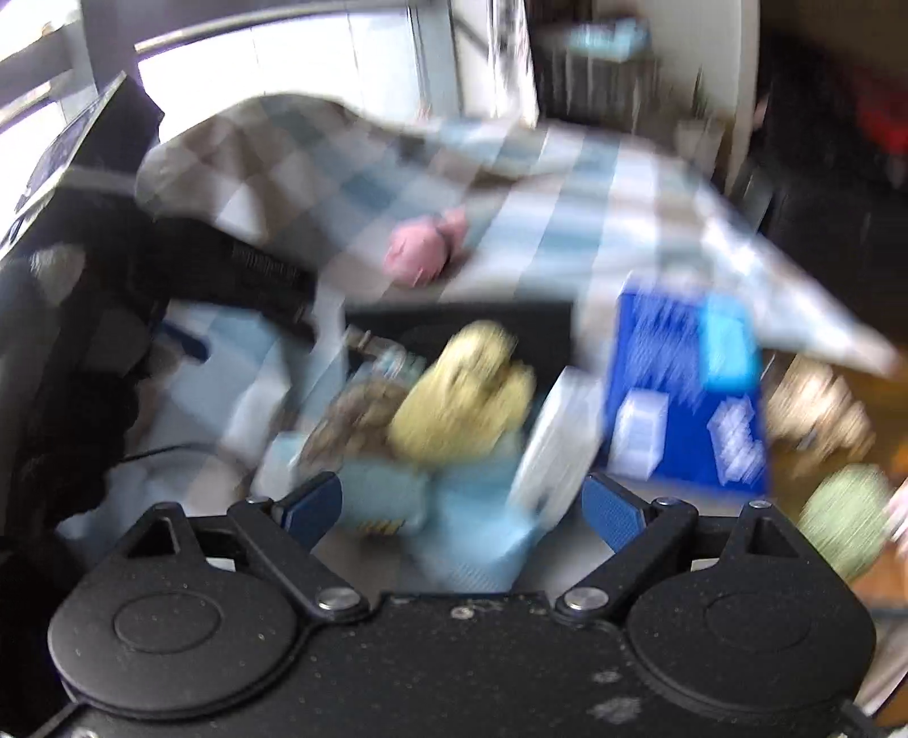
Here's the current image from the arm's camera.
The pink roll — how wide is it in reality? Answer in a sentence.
The span of the pink roll from edge to edge is 0.079 m.
